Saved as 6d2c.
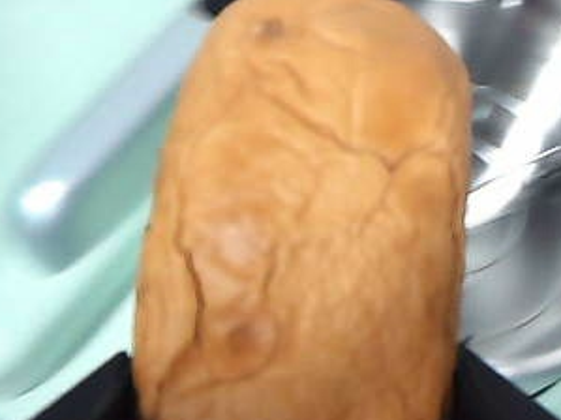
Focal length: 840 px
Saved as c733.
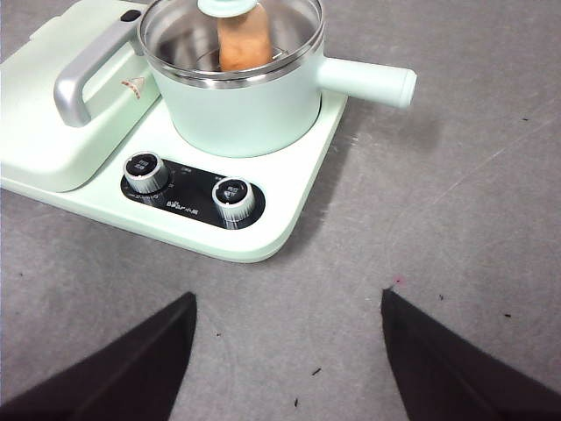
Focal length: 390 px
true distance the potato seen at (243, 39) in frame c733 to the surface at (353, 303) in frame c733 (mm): 244
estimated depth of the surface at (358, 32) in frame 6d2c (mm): 121
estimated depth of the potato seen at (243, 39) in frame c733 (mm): 336
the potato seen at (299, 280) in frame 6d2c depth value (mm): 104
